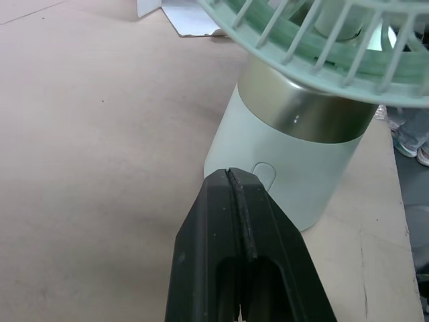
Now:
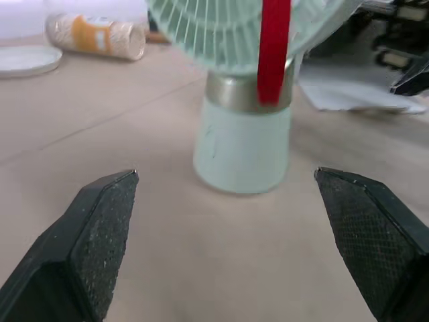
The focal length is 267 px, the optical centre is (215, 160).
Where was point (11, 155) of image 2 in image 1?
out of view
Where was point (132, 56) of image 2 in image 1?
out of view
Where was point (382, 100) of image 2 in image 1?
hidden
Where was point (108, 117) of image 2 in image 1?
out of view
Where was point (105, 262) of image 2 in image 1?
on the gripper
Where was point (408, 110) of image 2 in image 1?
hidden
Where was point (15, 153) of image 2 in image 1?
out of view
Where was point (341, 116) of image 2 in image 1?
[206, 40]
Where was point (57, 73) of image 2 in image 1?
out of view
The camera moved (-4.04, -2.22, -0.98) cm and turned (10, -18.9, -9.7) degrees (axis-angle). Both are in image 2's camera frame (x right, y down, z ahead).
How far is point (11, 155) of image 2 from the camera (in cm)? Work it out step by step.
Same point in image 1: out of view, so can't triangulate
Estimated depth ~ 23.2 cm
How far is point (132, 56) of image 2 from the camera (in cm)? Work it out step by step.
Same point in image 1: out of view, so can't triangulate
Estimated depth ~ 40.5 cm
